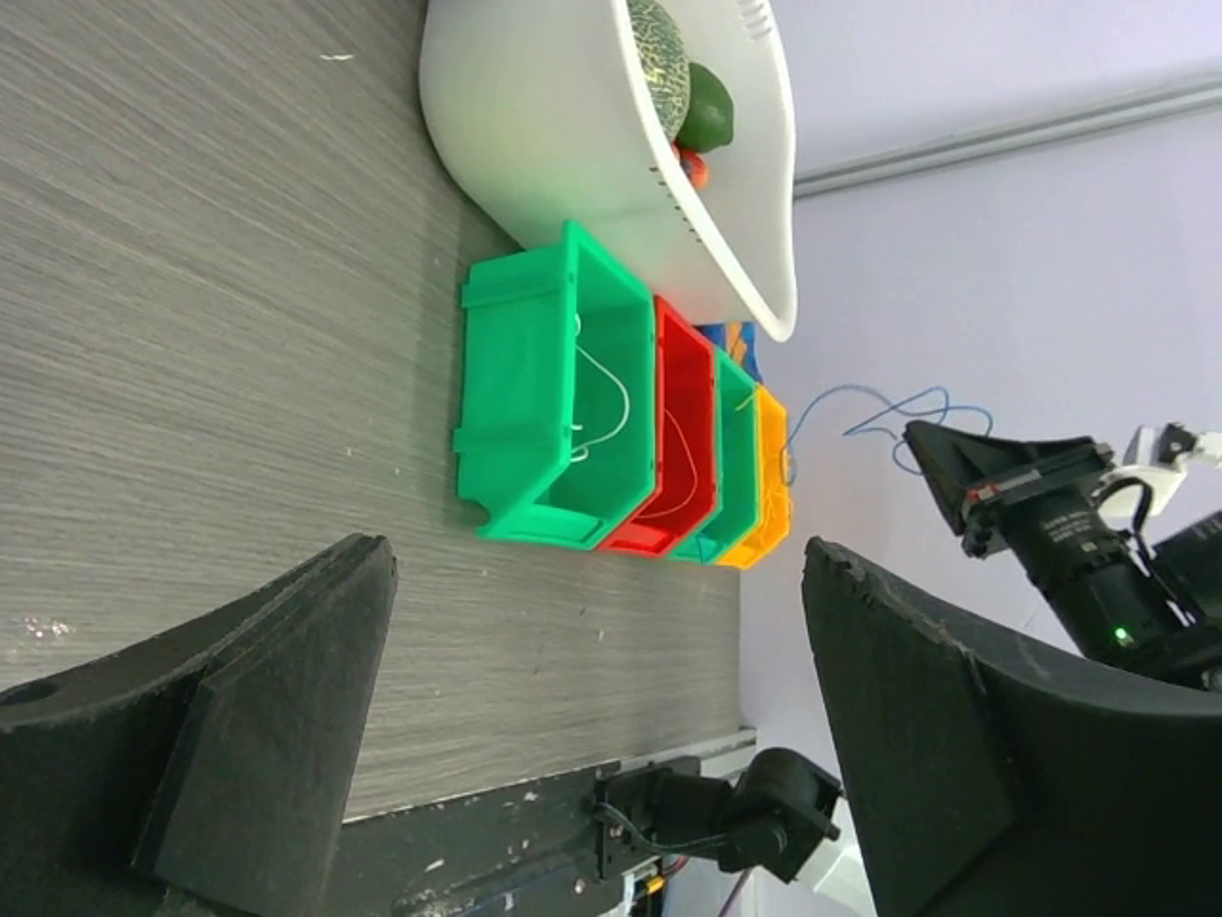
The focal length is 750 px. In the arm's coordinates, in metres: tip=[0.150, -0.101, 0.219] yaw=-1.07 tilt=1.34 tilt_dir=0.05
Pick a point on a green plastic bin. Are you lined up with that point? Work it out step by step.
Green plastic bin: at (558, 453)
Going straight down, the gripper lands at: (33, 575)
Error right in the picture ≈ 0.201 m
Error up in the picture ≈ 0.069 m
Picture right, in the arm's axes = (cos(yaw), sin(yaw)) = (cos(-1.07), sin(-1.07)) = (0.480, -0.877)
Picture up, in the arm's axes = (-sin(yaw), cos(yaw)) = (0.877, 0.480)
Move = error right × picture right + error up × picture up = 0.201 × (0.480, -0.877) + 0.069 × (0.877, 0.480) = (0.157, -0.143) m
Goal = tip + move = (0.150, -0.101) + (0.157, -0.143) = (0.307, -0.244) m
Distance to move = √(0.157² + (-0.143)²) = 0.212 m
Lined up (within 0.02 m)? 0.212 ≥ 0.02, so no
